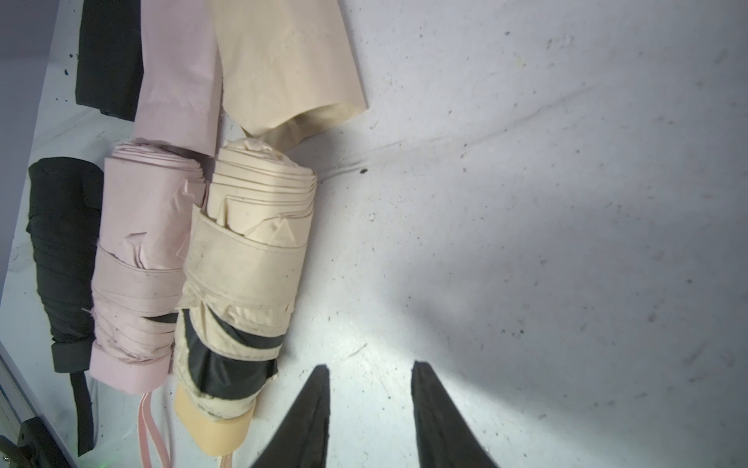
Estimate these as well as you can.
### If I tell someone standing where the camera is to look right of the cream-yellow umbrella at (251, 251) to find the black umbrella at (60, 251), is that correct advice?
No

### If a cloth is pulled across the picture starting from the left edge, which gets covered first: the pale pink umbrella at (137, 243) or the cream-yellow umbrella at (251, 251)?
The pale pink umbrella

